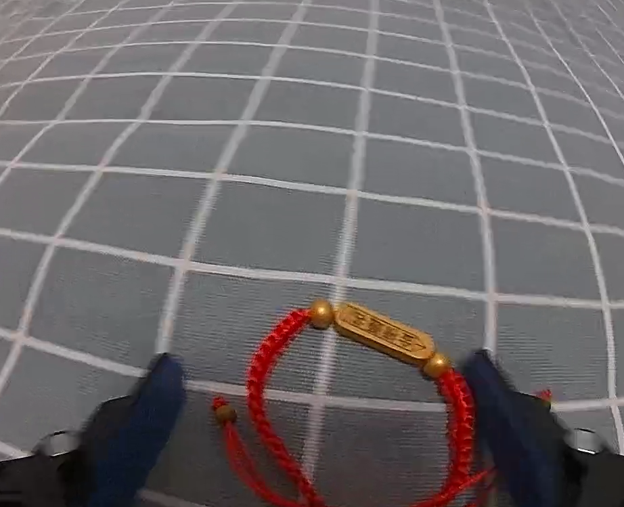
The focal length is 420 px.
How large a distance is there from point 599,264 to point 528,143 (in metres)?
0.07

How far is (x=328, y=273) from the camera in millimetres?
127

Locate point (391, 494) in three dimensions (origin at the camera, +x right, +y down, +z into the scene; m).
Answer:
(0.019, 0.060, 0.090)

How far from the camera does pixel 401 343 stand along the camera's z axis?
4.36 inches

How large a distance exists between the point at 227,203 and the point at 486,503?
0.406 ft

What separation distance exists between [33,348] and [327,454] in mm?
92

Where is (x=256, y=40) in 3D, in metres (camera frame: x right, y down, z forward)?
(-0.032, -0.122, 0.216)

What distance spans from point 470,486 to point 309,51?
21.4 cm

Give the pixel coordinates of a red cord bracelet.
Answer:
(366,426)

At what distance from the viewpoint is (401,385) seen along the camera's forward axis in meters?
0.11

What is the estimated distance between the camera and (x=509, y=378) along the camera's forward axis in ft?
0.36

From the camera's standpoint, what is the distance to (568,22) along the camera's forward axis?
31.2 cm

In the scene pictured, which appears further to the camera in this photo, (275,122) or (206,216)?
(275,122)

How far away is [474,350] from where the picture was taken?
0.370 ft

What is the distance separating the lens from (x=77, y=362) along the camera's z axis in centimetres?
10.4

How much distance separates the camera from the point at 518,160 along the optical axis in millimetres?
167

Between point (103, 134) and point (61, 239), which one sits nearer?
point (61, 239)

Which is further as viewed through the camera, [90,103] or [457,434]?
[90,103]

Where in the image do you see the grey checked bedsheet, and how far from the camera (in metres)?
[325, 115], 0.175 metres
